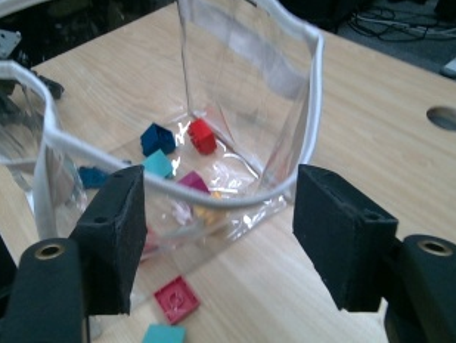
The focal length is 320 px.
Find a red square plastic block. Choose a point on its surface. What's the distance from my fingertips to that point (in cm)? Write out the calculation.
Where the fingertips would meet: at (218, 184), depth ≈ 11.2 cm
Red square plastic block: at (176, 299), depth ≈ 29.0 cm
Forward = object depth − fingertip depth = 29.0 − 11.2 = 17.8 cm
Right of the fingertips ≈ -2.4 cm
Down from the fingertips ≈ 11.4 cm
Distance = √(forward² + right² + down²) = √(17.8² + (-2.4)² + 11.4²) = 21.3 cm
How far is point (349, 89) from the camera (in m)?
0.470
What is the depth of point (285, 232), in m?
0.333
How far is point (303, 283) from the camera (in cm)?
29.9
